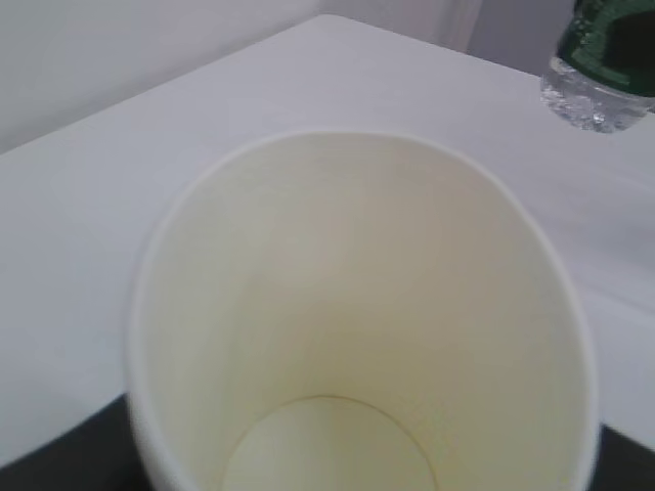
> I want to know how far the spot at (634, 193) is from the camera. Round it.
Approximately 44 centimeters.
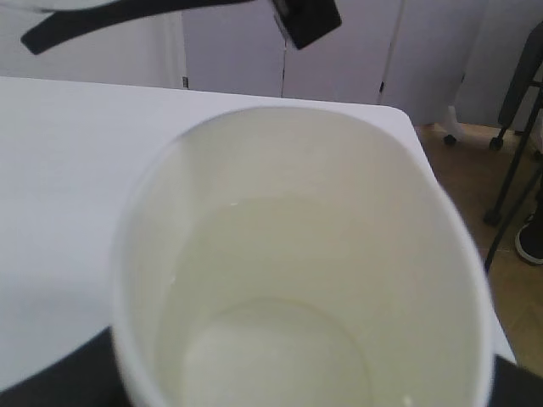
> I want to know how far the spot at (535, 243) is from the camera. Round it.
Approximately 109 centimeters.
